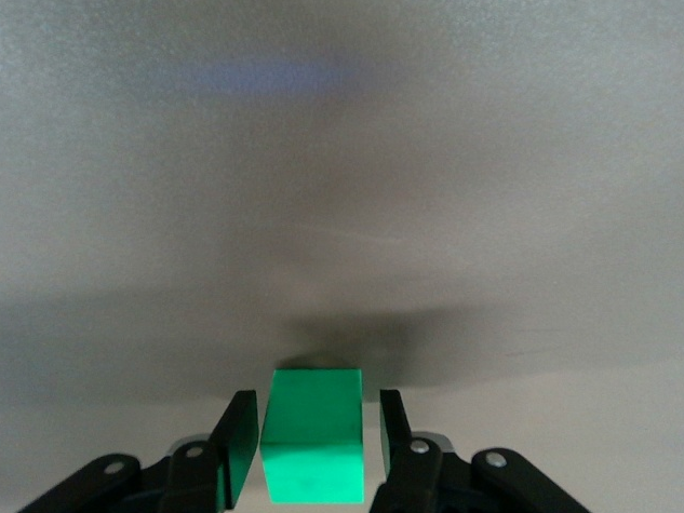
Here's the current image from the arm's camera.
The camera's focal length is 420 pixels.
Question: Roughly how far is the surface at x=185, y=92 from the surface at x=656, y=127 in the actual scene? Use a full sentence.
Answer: As the crow flies, the surface at x=185, y=92 to the surface at x=656, y=127 is 13.0 cm.

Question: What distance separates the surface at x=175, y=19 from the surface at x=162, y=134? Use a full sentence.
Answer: The distance of the surface at x=175, y=19 from the surface at x=162, y=134 is about 3.0 cm.

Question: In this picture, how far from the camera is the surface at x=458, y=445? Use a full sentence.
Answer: The surface at x=458, y=445 has a depth from the camera of 18.7 cm.

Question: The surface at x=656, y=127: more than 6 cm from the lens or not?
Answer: Yes

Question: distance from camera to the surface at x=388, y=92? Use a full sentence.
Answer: The surface at x=388, y=92 is at a depth of 11.2 cm.

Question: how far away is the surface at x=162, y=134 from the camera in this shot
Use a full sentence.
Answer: Looking through the camera, the surface at x=162, y=134 is about 12.0 cm away.

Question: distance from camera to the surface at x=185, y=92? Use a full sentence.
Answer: From the lens, the surface at x=185, y=92 is about 11.4 cm away.

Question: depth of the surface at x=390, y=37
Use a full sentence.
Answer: The surface at x=390, y=37 is at a depth of 10.6 cm.

